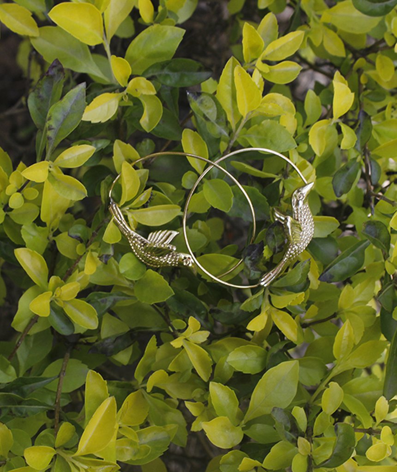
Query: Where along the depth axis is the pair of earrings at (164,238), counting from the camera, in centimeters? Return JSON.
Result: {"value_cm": 33.4}
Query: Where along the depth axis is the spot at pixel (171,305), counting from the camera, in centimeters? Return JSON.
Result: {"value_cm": 32.6}
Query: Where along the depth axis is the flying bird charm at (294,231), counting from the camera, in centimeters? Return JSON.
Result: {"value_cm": 32.0}
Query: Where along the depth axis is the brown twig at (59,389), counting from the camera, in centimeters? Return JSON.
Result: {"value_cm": 31.4}
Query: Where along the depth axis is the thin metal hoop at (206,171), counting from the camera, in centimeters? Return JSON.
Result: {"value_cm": 32.5}
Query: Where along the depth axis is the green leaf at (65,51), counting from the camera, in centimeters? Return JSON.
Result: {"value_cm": 32.9}
